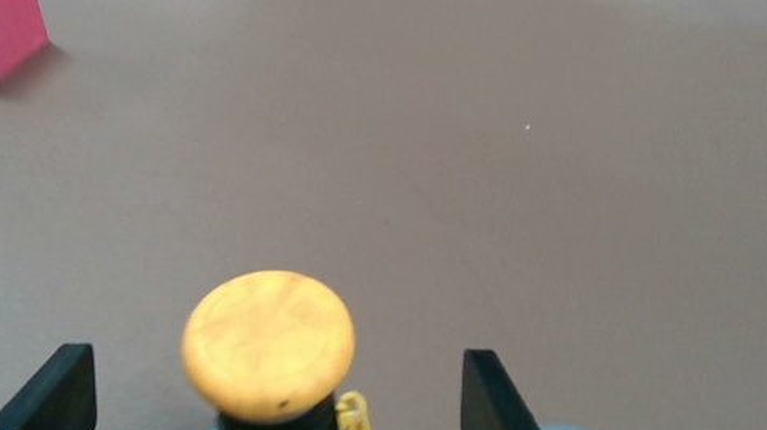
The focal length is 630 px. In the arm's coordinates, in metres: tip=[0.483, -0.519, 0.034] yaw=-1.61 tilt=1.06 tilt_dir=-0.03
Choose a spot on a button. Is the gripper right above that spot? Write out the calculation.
Button: at (271, 376)
Going straight down, the gripper lands at: (280, 384)
Error right in the image ≈ 0.002 m
Error up in the image ≈ -0.021 m
Image right, in the arm's axes = (cos(yaw), sin(yaw)) = (cos(-1.61), sin(-1.61)) = (-0.039, -0.999)
Image up, in the arm's axes = (-sin(yaw), cos(yaw)) = (0.999, -0.039)
Move = error right × image right + error up × image up = 0.002 × (-0.039, -0.999) + (-0.021) × (0.999, -0.039) = (-0.021, -0.001) m
New position = tip + move = (0.483, -0.519) + (-0.021, -0.001) = (0.462, -0.520) m
Distance to move = √((-0.021)² + (-0.001)²) = 0.021 m
Lined up (within 0.02 m)? 0.021 ≥ 0.02, so no
